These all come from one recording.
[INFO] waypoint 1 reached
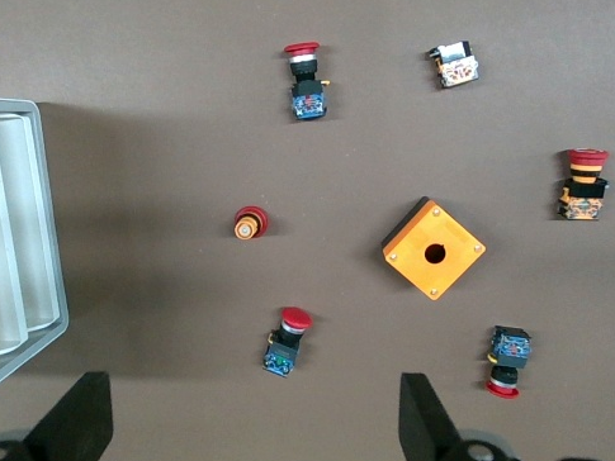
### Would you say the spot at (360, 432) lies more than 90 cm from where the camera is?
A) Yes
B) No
B

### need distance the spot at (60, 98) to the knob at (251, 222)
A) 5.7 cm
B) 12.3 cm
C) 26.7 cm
C

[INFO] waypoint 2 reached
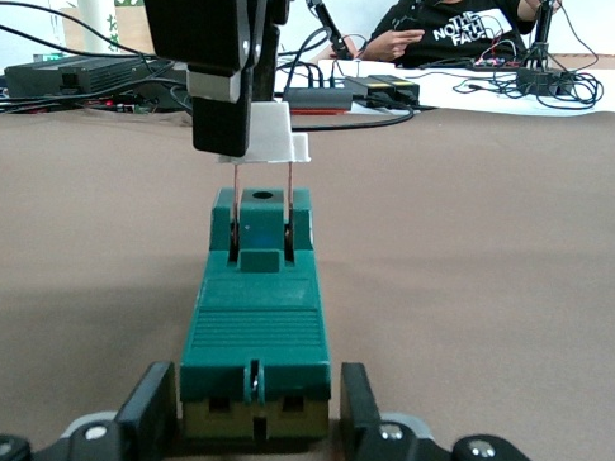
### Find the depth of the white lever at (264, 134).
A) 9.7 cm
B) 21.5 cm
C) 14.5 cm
B

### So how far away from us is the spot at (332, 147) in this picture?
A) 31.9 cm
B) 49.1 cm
B

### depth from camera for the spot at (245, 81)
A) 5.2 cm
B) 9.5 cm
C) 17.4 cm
C

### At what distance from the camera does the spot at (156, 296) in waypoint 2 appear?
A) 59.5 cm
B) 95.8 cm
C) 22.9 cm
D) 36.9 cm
C

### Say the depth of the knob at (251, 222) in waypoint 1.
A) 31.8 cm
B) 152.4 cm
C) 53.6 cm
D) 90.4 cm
C

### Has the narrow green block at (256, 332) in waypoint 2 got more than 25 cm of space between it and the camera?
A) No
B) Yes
A

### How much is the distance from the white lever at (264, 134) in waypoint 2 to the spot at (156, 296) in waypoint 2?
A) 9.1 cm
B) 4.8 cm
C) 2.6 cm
A

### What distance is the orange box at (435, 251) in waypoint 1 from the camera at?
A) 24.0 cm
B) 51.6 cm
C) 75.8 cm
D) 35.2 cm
B

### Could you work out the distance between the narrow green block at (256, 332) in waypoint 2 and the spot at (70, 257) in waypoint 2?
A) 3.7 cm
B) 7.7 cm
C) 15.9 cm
C

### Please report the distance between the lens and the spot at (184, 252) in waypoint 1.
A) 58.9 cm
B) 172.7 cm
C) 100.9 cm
A

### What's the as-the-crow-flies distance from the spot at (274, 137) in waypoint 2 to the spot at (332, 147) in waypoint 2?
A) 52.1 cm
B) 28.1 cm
B

